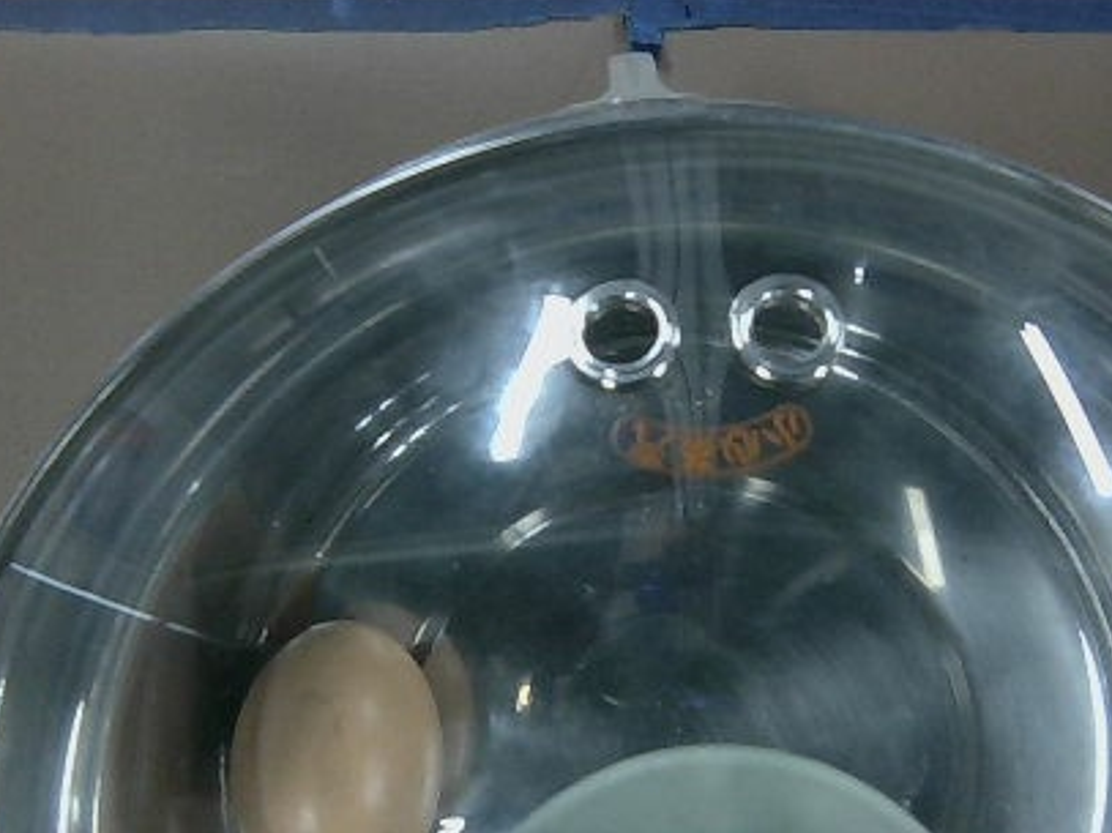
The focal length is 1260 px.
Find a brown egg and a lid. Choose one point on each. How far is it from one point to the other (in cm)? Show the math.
Brown egg: pixel (334, 760), depth ≈ 25.0 cm
Lid: pixel (700, 421), depth ≈ 26.2 cm
Gap across the image ≈ 10.0 cm
Depth gap = 26.2 - 25.0 = 1.2 cm
Distance = √(gap across the image² + depth gap²) = √(10.0² + 1.2²) = 10.1 cm
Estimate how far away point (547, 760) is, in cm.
28.5
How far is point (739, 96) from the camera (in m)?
0.32
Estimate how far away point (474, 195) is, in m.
0.19
